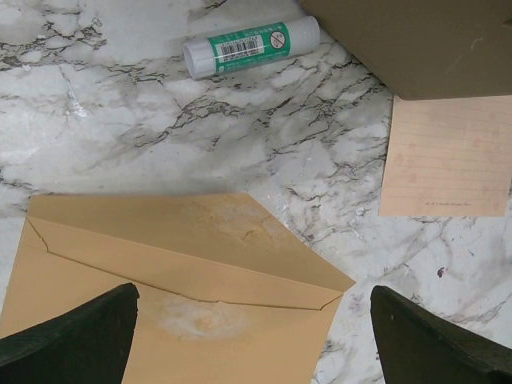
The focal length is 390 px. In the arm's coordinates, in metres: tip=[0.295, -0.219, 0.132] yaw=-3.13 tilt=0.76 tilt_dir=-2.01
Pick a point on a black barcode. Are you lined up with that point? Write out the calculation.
Black barcode: at (246, 47)
Spot straight below the gripper: (193, 240)
Gap right in the image ~ 0.030 m
Gap up in the image ~ 0.114 m
Image right, in the arm's axes = (cos(yaw), sin(yaw)) = (cos(-3.13), sin(-3.13)) = (-1.000, -0.012)
Image up, in the arm's axes = (-sin(yaw), cos(yaw)) = (0.012, -1.000)
Move = gap right * image right + gap up * image up = 0.030 * (-1.000, -0.012) + 0.114 * (0.012, -1.000) = (-0.029, -0.114) m
Goal = tip + move = (0.295, -0.219) + (-0.029, -0.114) = (0.266, -0.333) m
Distance to move = sqrt((-0.029)**2 + (-0.114)**2) = 0.118 m
Lined up (within 0.02 m)? 0.118 >= 0.02, so no
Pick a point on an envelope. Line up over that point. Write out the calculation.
Envelope: at (240, 300)
Spot straight below the gripper: (193, 240)
Gap right in the image ~ 0.031 m
Gap up in the image ~ -0.045 m
Image right, in the arm's axes = (cos(yaw), sin(yaw)) = (cos(-3.13), sin(-3.13)) = (-1.000, -0.012)
Image up, in the arm's axes = (-sin(yaw), cos(yaw)) = (0.012, -1.000)
Move = gap right * image right + gap up * image up = 0.031 * (-1.000, -0.012) + (-0.045) * (0.012, -1.000) = (-0.032, 0.045) m
Goal = tip + move = (0.295, -0.219) + (-0.032, 0.045) = (0.263, -0.174) m
Distance to move = sqrt((-0.032)**2 + 0.045**2) = 0.055 m
Already lined up (within 0.02 m)? 0.055 >= 0.02, so no
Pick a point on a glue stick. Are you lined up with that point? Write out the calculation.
Glue stick: at (273, 42)
Spot straight below the gripper: (193, 240)
Gap right in the image ~ 0.046 m
Gap up in the image ~ 0.117 m
Image right, in the arm's axes = (cos(yaw), sin(yaw)) = (cos(-3.13), sin(-3.13)) = (-1.000, -0.012)
Image up, in the arm's axes = (-sin(yaw), cos(yaw)) = (0.012, -1.000)
Move = gap right * image right + gap up * image up = 0.046 * (-1.000, -0.012) + 0.117 * (0.012, -1.000) = (-0.045, -0.118) m
Goal = tip + move = (0.295, -0.219) + (-0.045, -0.118) = (0.250, -0.337) m
Distance to move = sqrt((-0.045)**2 + (-0.118)**2) = 0.126 m
Lined up (within 0.02 m)? 0.126 >= 0.02, so no
